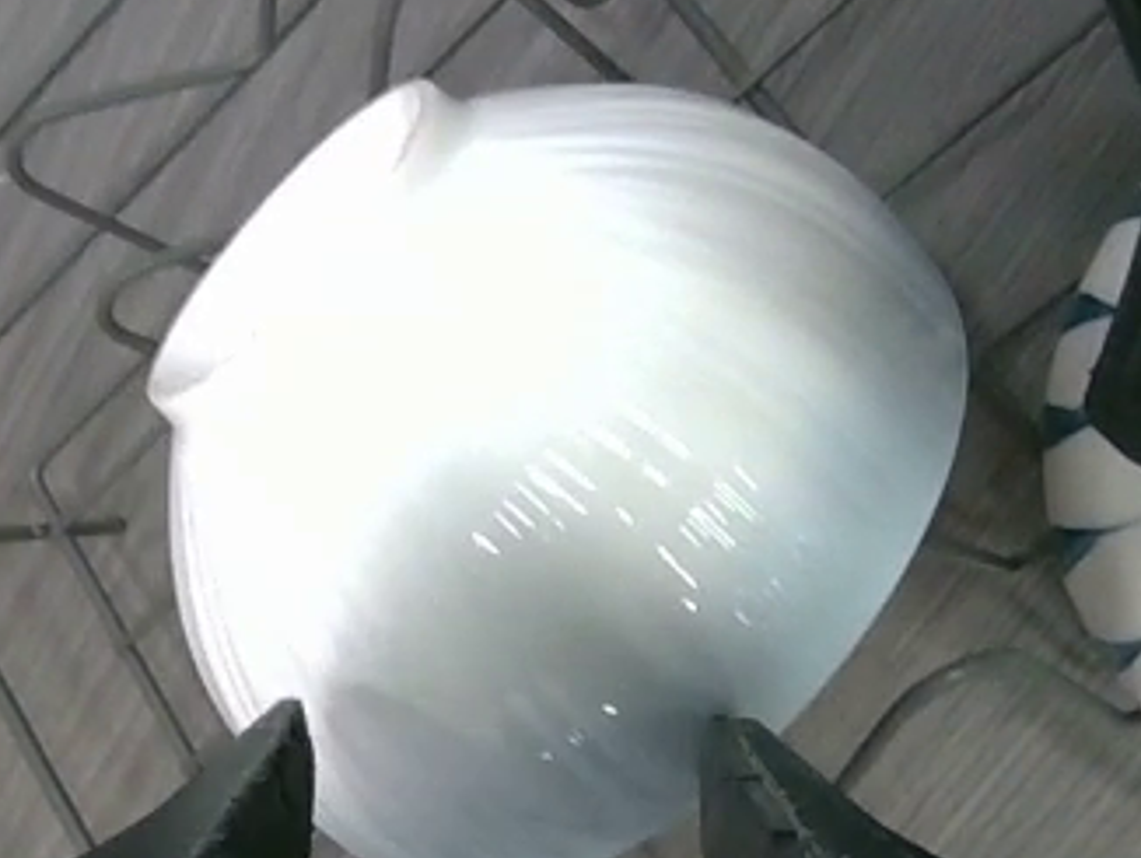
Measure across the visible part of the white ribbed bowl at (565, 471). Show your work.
Actual size ≈ 9.5 cm
Edge pixels: (233, 726), (844, 169)
Size in the image = √((844 - 233)² + (726 - 169)²) = 827 px
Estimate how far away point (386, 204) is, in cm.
14.8
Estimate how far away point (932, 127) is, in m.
0.238
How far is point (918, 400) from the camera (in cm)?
15.2
